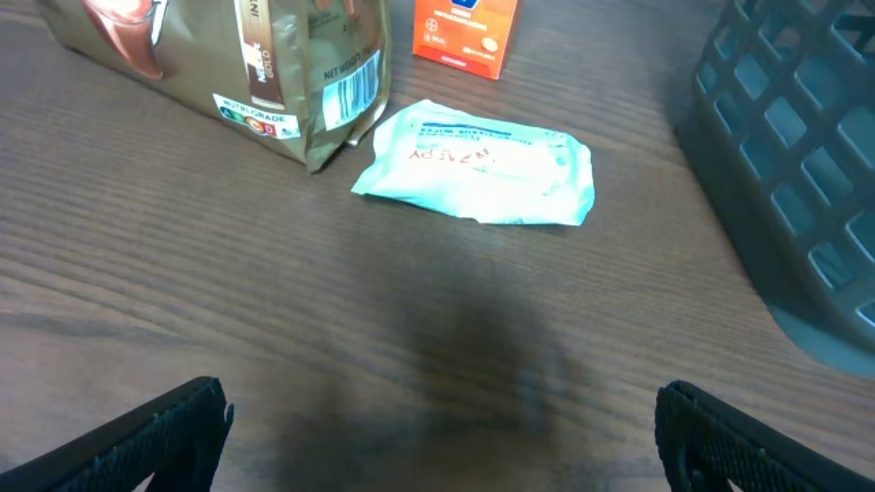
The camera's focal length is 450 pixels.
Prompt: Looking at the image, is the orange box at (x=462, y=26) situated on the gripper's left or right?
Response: right

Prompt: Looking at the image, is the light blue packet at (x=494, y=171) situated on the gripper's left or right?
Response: right

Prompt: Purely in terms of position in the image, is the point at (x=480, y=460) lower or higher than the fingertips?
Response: Lower.

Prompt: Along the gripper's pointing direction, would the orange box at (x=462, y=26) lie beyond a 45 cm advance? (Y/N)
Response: N.

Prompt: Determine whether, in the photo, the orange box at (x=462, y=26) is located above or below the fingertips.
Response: Above.

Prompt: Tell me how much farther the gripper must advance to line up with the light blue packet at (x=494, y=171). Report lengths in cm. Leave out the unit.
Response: 15.7

